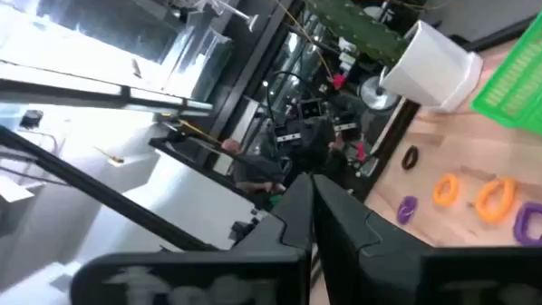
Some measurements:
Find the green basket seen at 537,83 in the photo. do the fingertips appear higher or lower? The fingertips are lower in the photo.
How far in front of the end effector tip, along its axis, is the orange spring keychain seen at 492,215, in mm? 188 mm ahead.
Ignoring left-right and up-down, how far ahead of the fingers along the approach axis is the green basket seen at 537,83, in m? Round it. 0.27 m or so.
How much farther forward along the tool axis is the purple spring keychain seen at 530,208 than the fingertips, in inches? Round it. The purple spring keychain seen at 530,208: 6 in.
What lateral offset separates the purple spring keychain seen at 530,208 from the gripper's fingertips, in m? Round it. Something like 0.23 m right.
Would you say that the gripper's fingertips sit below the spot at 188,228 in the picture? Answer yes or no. No.
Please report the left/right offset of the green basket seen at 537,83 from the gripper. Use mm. 298 mm right, approximately.
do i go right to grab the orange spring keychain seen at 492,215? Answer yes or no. Yes.
